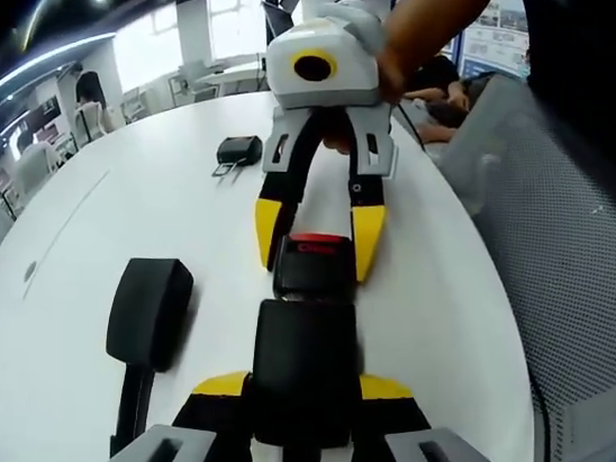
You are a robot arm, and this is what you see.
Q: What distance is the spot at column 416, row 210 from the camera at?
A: 0.217 m
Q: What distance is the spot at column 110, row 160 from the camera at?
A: 0.385 m
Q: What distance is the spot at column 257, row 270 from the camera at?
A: 0.168 m
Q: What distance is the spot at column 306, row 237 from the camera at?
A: 0.150 m
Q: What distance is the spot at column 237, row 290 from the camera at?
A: 0.155 m
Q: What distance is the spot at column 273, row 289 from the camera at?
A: 0.142 m
